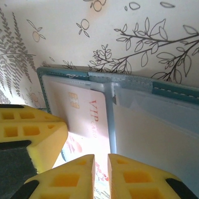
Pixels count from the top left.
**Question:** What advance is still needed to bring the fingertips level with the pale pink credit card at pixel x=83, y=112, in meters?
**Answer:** 0.028 meters ahead.

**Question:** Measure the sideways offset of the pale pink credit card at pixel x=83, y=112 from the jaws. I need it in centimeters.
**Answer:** 1.2 centimeters to the left.

